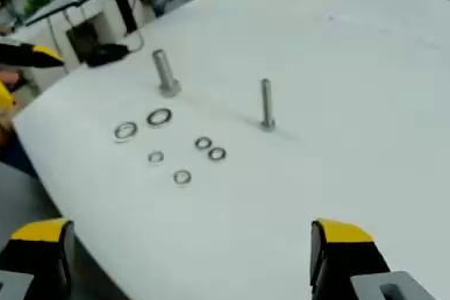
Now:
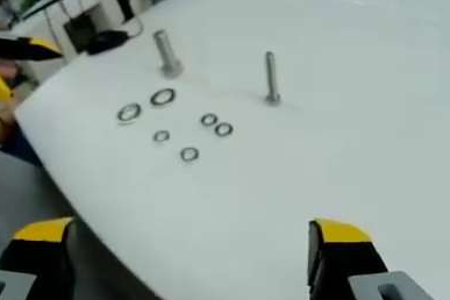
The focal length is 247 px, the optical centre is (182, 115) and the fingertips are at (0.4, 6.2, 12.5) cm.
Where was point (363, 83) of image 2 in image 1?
[359, 108]
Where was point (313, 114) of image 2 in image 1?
[307, 141]
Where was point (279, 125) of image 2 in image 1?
[274, 150]
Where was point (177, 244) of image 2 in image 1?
[168, 264]
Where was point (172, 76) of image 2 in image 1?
[169, 95]
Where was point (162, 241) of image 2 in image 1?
[153, 260]
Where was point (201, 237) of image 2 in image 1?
[192, 258]
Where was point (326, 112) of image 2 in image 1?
[320, 138]
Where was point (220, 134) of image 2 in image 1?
[213, 159]
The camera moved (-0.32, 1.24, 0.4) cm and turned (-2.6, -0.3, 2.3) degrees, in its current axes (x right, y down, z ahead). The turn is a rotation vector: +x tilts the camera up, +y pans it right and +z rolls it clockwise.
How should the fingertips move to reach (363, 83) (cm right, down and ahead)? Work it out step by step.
Match in image 1: (359, 108)
Lens distortion: too large to triangulate
Estimated depth ≈ 23.4 cm
Right of the camera ≈ 21.5 cm
Down from the camera ≈ -3.8 cm
Offset = (right, down, depth) - fingertips = (21.5, -3.8, 23.4) - (0.4, 6.2, 12.5) = (21.1, -10.0, 10.9) cm
Between the fingers? no
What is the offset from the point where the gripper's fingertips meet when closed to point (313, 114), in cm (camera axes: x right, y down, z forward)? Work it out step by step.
Match in image 1: (307, 141)
Lens distortion: too large to triangulate
Estimated depth ≈ 22.8 cm
Right of the camera ≈ 13.4 cm
Down from the camera ≈ -0.1 cm
Offset = (right, down, depth) - fingertips = (13.4, -0.1, 22.8) - (0.4, 6.2, 12.5) = (13.0, -6.3, 10.3) cm
Between the fingers? no
